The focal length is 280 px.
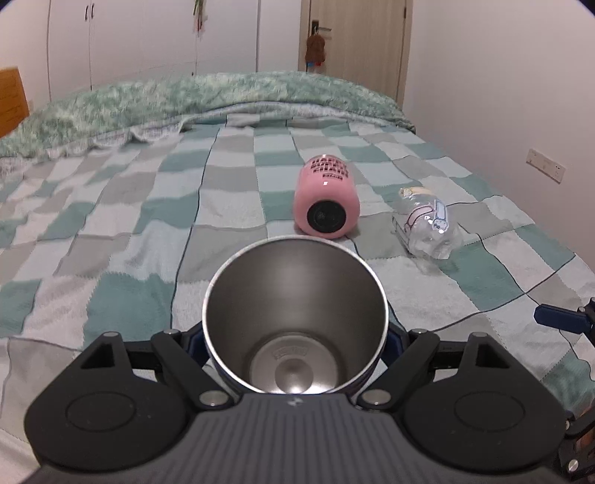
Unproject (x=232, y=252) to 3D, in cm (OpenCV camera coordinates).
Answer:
(-7.4, 0.5, 31.5)

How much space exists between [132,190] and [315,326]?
0.443 meters

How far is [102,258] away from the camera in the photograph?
0.281m

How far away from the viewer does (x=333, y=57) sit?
68.54 inches

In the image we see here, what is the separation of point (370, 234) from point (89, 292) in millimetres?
343

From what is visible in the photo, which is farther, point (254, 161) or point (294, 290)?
point (254, 161)

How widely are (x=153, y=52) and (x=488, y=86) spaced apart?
2.262 meters

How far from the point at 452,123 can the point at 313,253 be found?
2025 mm

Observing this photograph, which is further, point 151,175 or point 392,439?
point 151,175

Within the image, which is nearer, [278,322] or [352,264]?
[352,264]

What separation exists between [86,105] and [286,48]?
4.826 feet

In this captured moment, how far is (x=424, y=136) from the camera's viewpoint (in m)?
1.940

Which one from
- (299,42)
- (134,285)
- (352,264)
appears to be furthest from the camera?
(299,42)

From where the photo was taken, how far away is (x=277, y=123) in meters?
0.789

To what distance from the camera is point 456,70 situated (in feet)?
4.631

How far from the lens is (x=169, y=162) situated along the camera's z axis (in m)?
0.535

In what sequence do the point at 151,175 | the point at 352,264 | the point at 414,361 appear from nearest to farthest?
the point at 414,361 → the point at 352,264 → the point at 151,175

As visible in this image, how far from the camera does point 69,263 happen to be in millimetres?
273

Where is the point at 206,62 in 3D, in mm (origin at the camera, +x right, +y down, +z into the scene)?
(-644, -1327, 1587)

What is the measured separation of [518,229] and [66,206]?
821mm

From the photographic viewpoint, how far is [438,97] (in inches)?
65.65

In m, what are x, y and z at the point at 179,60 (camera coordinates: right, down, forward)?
(-0.842, -1.339, 1.525)

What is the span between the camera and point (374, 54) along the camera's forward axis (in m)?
1.763
